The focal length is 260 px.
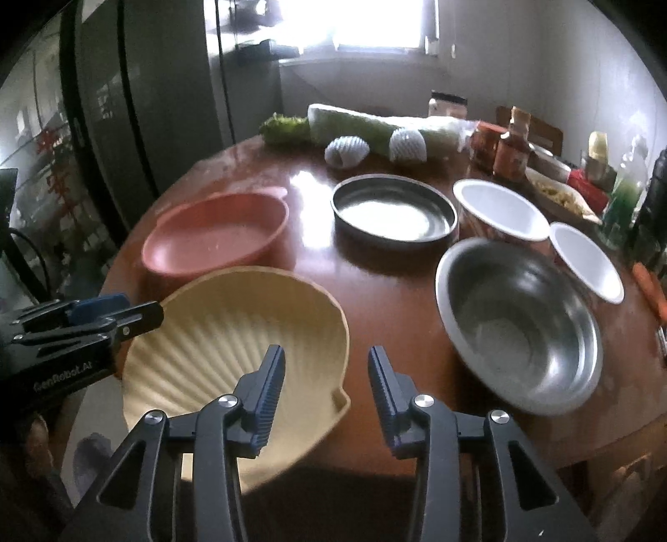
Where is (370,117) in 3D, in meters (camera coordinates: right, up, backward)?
(0.072, 0.290, -0.376)

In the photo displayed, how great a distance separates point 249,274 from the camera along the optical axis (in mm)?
181

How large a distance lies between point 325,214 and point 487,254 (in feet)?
0.587

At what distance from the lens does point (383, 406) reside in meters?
0.085

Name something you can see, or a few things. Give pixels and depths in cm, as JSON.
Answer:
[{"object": "steel bowl", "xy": [521, 329], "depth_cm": 16.5}, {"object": "steel pan", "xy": [394, 213], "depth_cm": 27.9}]

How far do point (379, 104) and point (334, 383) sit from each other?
56.75 inches

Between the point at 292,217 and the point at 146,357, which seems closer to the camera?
the point at 146,357

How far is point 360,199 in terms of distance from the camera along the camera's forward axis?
29.6 cm

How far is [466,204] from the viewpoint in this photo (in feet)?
0.645

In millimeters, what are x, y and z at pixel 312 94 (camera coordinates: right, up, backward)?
(-89, 1042, -1130)

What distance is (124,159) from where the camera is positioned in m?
0.879

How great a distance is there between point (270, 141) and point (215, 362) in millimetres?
486

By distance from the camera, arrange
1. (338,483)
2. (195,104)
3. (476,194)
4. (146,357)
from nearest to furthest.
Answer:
(338,483)
(146,357)
(476,194)
(195,104)

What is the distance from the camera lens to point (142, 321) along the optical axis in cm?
13.1

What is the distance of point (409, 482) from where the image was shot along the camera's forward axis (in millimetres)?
107

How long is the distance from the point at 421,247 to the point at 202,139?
957 millimetres

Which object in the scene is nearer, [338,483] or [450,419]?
[450,419]

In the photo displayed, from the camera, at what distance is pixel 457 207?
298mm
